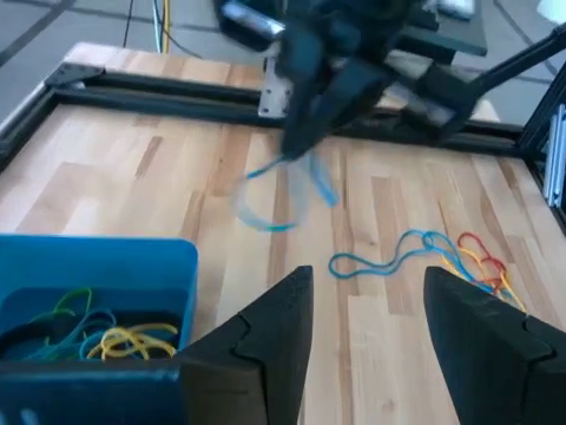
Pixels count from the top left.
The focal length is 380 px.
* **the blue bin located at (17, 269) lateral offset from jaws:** Left 0.298m.
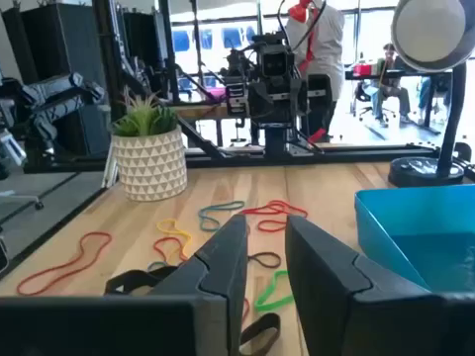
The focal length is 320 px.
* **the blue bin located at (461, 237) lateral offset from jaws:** Right 0.282m.
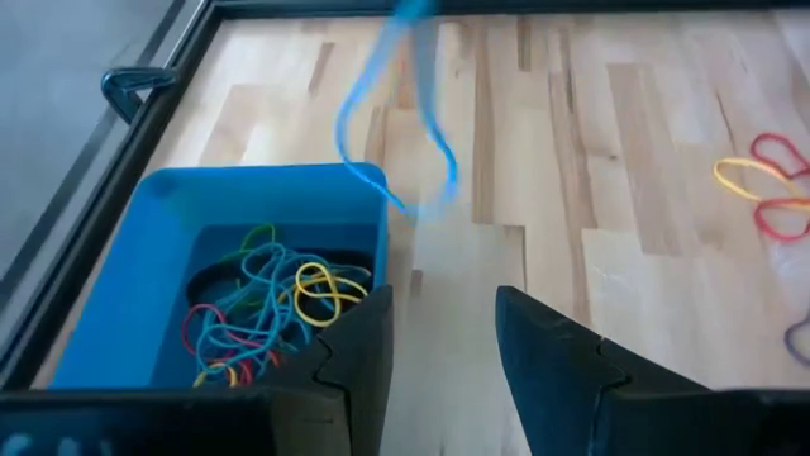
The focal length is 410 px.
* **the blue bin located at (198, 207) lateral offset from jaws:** Left 0.186m.
